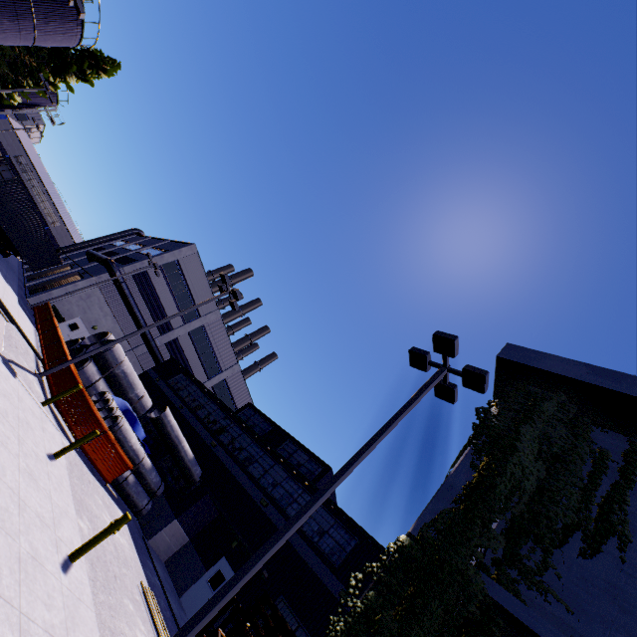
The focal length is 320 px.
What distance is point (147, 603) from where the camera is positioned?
10.3 meters

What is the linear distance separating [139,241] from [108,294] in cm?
1774

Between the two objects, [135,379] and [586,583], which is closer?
[586,583]

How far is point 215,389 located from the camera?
40875 millimetres

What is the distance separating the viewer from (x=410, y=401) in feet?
28.7

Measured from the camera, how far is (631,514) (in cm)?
576

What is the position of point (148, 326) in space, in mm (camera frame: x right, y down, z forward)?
(-9049, 451, 16984)

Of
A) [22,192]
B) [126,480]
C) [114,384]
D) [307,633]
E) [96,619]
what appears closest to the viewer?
[96,619]

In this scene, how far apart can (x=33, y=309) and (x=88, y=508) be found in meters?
23.7

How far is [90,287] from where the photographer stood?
27734 millimetres

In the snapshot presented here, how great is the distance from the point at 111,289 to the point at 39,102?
2789cm

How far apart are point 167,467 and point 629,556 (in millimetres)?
22102

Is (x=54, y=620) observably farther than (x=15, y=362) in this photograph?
No

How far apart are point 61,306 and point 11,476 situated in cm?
2801

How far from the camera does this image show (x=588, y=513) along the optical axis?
19.2 ft

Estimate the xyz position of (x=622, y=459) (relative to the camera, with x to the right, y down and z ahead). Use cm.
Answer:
(634, 294, 664)

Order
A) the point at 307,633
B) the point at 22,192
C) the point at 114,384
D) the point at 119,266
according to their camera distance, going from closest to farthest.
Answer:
the point at 307,633 < the point at 114,384 < the point at 22,192 < the point at 119,266

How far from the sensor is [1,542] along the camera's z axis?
15.8 ft

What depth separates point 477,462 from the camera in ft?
21.8

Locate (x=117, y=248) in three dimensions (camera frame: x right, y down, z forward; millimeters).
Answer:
(-27411, -9590, 43531)

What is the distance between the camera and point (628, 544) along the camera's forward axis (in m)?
5.38

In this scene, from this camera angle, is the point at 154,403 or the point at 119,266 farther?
the point at 119,266

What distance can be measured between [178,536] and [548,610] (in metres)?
18.5
